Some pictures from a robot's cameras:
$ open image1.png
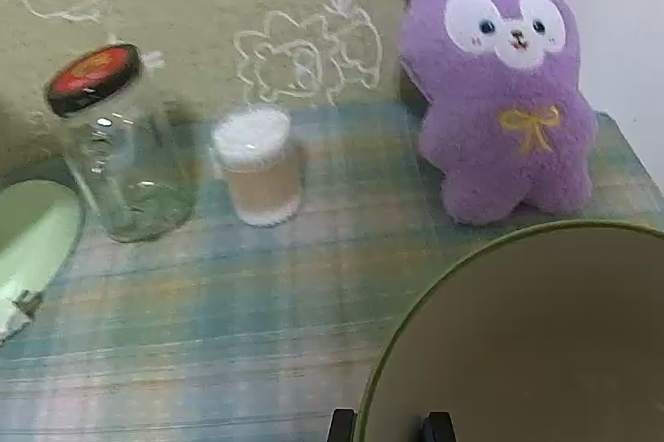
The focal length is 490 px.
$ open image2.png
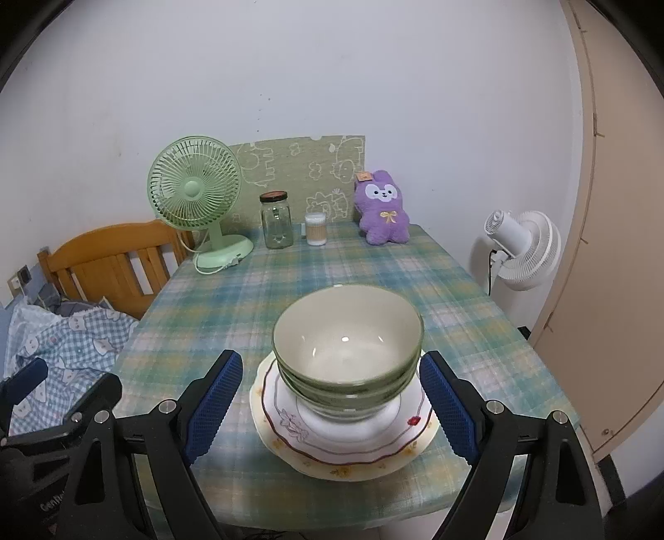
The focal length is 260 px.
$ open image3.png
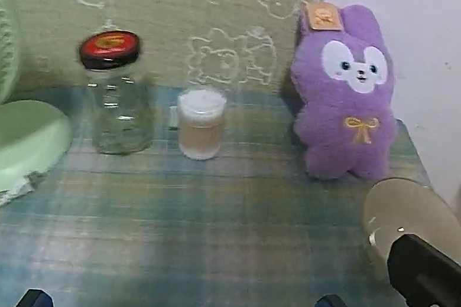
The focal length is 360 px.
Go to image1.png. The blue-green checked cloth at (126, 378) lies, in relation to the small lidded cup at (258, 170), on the left side of it in the image.
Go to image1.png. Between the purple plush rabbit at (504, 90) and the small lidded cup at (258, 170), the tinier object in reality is the small lidded cup.
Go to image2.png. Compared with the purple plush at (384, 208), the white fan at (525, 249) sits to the right in the photo.
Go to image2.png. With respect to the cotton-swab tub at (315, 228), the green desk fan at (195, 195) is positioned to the left in the frame.
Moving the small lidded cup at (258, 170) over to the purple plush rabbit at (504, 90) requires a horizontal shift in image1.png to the right.
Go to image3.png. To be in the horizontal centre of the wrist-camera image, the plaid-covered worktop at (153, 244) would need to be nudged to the right.
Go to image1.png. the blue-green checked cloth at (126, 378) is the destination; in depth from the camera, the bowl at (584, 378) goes farther
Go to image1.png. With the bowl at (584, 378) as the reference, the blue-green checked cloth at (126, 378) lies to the left in the picture.
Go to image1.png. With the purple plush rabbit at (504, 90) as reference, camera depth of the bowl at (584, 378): closer.
